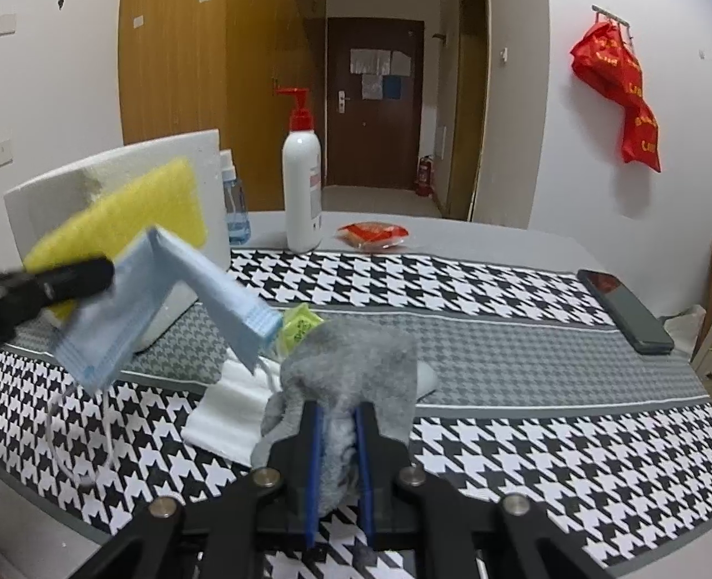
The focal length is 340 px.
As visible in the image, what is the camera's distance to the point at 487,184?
1812mm

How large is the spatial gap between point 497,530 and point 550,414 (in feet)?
0.606

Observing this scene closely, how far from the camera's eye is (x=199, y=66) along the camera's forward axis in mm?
1120

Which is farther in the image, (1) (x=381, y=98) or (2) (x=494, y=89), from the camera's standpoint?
(1) (x=381, y=98)

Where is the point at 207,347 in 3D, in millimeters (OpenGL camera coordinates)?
(-122, -45, -257)

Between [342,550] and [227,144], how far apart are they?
1517 mm

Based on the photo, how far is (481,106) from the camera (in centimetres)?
230.5

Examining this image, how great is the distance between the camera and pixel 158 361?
0.238 m

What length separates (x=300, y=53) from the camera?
86.62 inches

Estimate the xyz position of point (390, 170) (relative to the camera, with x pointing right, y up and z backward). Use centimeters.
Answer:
(40.2, 137.5, -376.7)

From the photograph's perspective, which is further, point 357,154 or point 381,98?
point 357,154

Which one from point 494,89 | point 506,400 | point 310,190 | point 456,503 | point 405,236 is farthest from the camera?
point 494,89

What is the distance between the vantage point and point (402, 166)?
3.731 m

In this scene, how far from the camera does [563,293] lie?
1.182 feet

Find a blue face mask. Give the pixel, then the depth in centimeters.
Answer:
(138, 307), 15.1 centimeters

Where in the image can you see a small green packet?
(301, 329)

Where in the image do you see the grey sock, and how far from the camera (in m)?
(354,373), 0.124 m

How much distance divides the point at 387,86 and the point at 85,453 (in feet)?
12.944

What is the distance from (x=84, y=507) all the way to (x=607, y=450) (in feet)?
1.139

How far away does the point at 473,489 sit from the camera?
0.522 feet
